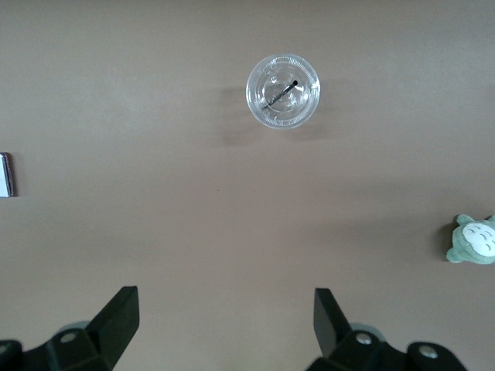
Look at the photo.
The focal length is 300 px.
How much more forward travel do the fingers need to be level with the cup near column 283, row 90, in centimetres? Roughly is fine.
About 26 cm along the axis.

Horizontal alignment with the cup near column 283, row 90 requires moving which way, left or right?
Right, that's it.

